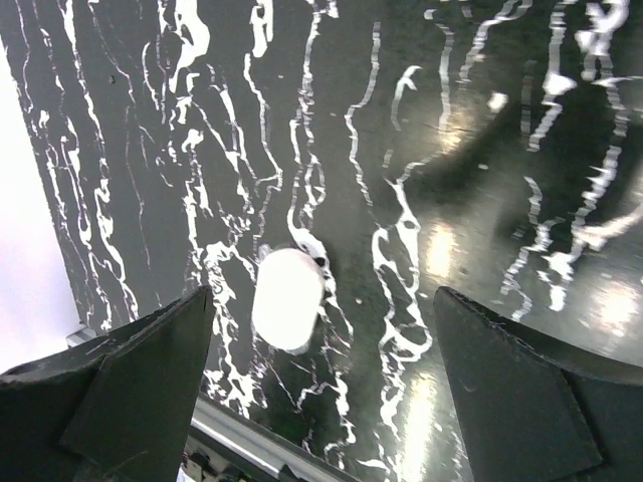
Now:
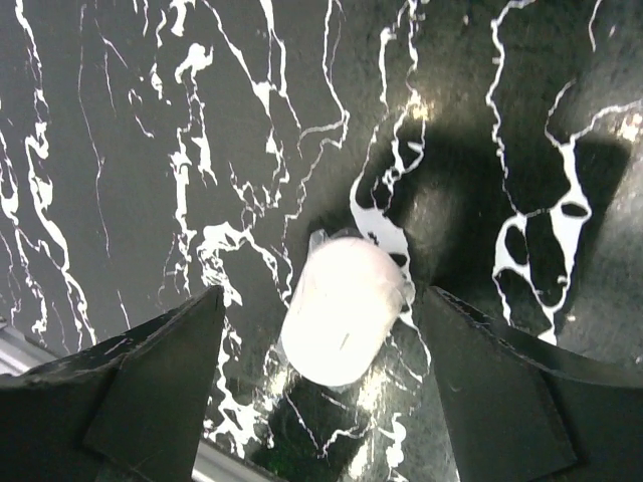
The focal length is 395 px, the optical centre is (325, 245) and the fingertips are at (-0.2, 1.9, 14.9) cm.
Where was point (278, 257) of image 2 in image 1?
[253, 264]
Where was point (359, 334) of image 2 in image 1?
[298, 313]
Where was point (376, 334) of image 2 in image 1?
[309, 312]
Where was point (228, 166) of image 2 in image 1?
[217, 204]
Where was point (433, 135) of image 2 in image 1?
[328, 181]
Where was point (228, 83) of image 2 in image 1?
[212, 152]
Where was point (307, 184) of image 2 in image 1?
[265, 214]
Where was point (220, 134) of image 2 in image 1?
[211, 183]
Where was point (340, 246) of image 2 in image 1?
[278, 254]
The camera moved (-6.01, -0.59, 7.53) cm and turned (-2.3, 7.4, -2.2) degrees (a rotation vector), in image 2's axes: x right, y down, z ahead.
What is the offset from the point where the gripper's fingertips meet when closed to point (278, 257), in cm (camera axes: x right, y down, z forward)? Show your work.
In image 1: (253, 264)
Lens distortion: small
With the camera's turn undone = (253, 264) rotated by (2.3, -7.4, 2.2) degrees = (198, 245)
Parallax in x = 198 - 278 = -80 px
Pixels from centre = 198 - 325 = -127 px
Depth = (focal length × move right - pixels from centre × move ahead) / parallax = (395 × (-6.01) - (-127) × 7.53) / (-80) = (-2373.95 - (-956.31)) / (-80) = -1417.64 / (-80) = 17.7 cm
Right of the camera = (x - centre x) × depth / focal length = (278 - 325) × 17.7 / 395 = -2.1 cm
Down from the camera = (y - centre y) × depth / focal length = (257 - 245) × 17.7 / 395 = 0.5 cm
From the fingertips = (right, down, depth) - fingertips = (-2.1, 0.5, 17.7) - (-0.2, 1.9, 14.9) = (-1.9, -1.4, 2.8) cm
Between the fingers? no
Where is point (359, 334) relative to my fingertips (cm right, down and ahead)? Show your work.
In image 1: (298, 313)
Lens distortion: small
With the camera's turn undone = (298, 313) rotated by (2.3, -7.4, 2.2) degrees = (244, 296)
Parallax in x = 244 - 359 = -115 px
Pixels from centre = 244 - 325 = -81 px
Depth = (focal length × move right - pixels from centre × move ahead) / parallax = (395 × (-6.01) - (-81) × 7.53) / (-115) = (-2373.95 - (-609.93)) / (-115) = -1764.02 / (-115) = 15.3 cm
Right of the camera = (x - centre x) × depth / focal length = (359 - 325) × 15.3 / 395 = 1.3 cm
Down from the camera = (y - centre y) × depth / focal length = (334 - 245) × 15.3 / 395 = 3.4 cm
From the fingertips = (right, down, depth) - fingertips = (1.3, 3.4, 15.3) - (-0.2, 1.9, 14.9) = (1.5, 1.5, 0.4) cm
Between the fingers? maybe
